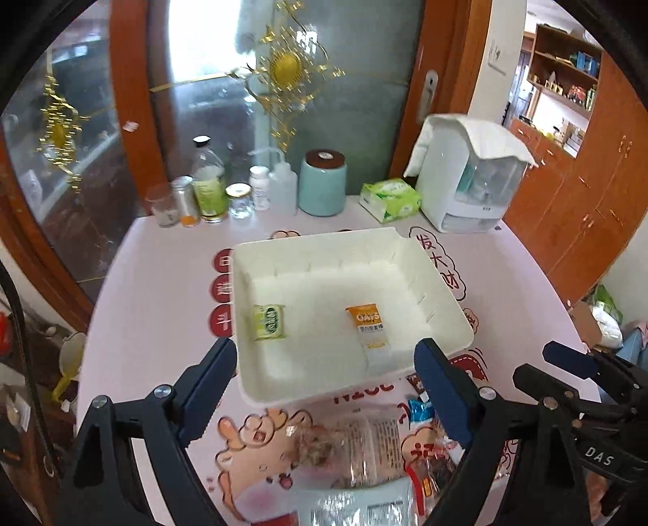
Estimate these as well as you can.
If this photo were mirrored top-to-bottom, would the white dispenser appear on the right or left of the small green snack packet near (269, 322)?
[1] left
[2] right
2

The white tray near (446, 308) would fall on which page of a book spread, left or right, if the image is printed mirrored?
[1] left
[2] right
1

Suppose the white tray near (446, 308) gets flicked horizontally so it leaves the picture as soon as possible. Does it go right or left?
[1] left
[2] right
2

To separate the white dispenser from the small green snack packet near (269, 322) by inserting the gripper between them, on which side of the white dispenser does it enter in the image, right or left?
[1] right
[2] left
2

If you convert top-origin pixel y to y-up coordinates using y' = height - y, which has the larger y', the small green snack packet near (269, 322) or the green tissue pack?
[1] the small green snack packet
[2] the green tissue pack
2

